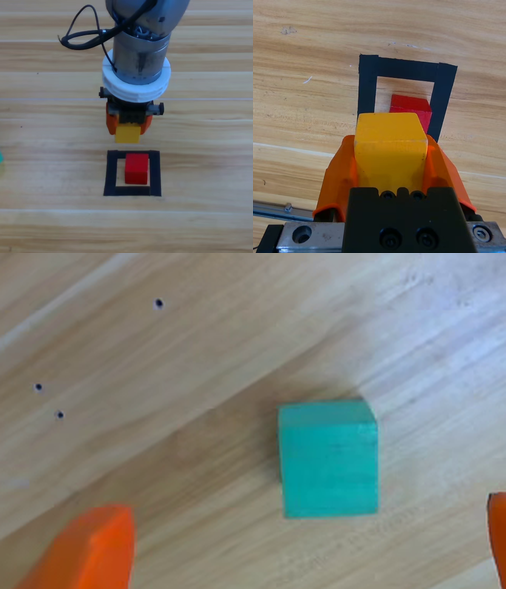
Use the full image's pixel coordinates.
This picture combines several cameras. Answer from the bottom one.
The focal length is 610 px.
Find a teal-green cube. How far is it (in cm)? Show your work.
Location: (329, 457)
Edges: (279, 461), (376, 456)
Size in pixels = √((376 − 279)² + (461 − 456)²) = 97 px
True size ≈ 4.0 cm
Depth = focal length × true size ÷ size in pixels = 610 × 4.0 ÷ 97 = 25.2 cm
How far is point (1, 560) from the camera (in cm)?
31.7
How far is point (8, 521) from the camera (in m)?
0.308
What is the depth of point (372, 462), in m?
0.249
